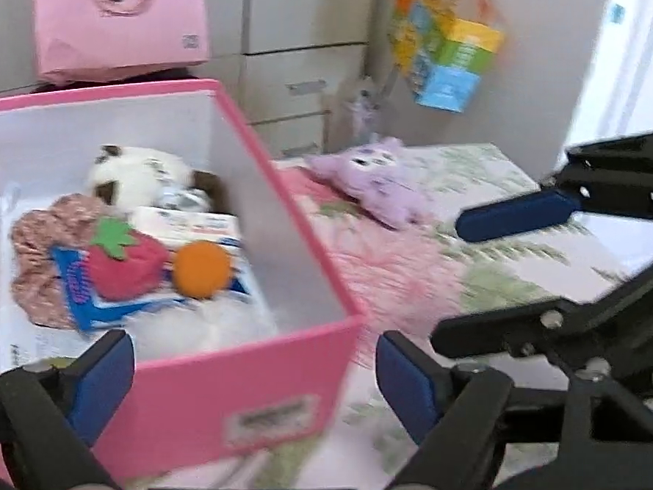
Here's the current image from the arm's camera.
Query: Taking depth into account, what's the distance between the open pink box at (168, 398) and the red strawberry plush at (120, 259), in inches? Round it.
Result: 5
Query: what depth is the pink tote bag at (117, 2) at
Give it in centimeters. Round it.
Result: 92
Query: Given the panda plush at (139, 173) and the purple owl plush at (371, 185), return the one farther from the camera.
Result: purple owl plush
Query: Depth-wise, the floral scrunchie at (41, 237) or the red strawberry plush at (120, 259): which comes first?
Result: red strawberry plush
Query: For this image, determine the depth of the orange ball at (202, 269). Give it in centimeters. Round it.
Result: 36
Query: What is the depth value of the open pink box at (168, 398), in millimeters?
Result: 239
